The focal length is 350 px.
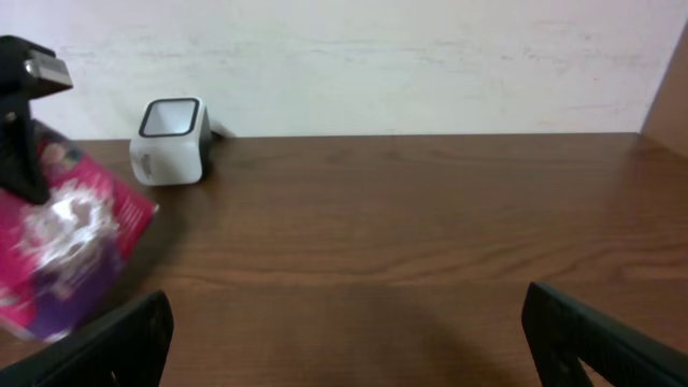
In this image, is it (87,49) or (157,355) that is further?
(87,49)

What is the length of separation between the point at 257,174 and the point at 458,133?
0.354 metres

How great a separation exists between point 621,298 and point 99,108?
748mm

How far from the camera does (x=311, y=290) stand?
1.025 feet

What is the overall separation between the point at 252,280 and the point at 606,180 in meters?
0.480

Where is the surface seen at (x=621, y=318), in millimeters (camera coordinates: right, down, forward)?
(229, 103, 281)

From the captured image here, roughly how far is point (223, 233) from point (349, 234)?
140 mm

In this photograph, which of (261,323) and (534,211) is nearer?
(261,323)

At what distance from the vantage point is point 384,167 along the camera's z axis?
510 millimetres

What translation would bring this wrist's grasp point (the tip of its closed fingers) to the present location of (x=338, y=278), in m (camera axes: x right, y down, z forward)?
(-0.002, 0.046, 0.230)

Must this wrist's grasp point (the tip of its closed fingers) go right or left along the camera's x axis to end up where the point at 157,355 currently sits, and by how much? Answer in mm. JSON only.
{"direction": "left", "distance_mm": 45}

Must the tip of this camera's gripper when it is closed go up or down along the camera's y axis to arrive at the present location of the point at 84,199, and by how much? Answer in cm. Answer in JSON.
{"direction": "up", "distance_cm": 2.9}

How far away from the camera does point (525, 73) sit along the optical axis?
0.565 metres

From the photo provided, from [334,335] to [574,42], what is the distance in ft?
1.885

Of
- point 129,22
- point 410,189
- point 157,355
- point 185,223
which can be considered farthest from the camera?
point 129,22

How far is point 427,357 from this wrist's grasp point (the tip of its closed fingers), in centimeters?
19.4

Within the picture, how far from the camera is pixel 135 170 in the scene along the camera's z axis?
17.89 inches

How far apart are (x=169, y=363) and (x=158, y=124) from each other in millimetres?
336

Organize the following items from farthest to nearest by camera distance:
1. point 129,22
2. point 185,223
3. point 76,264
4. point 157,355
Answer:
point 129,22
point 185,223
point 76,264
point 157,355

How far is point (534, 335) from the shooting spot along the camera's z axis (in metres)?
0.090

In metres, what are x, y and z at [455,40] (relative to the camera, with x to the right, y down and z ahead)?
(0.177, -0.235, 0.538)

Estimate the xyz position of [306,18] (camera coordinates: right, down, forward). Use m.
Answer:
(-0.051, -0.259, 0.520)

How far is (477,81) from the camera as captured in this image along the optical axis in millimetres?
570

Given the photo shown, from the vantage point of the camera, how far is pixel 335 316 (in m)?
0.289

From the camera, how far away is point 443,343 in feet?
0.872

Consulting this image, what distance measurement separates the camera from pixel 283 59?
549mm

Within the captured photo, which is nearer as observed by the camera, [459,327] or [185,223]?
[459,327]
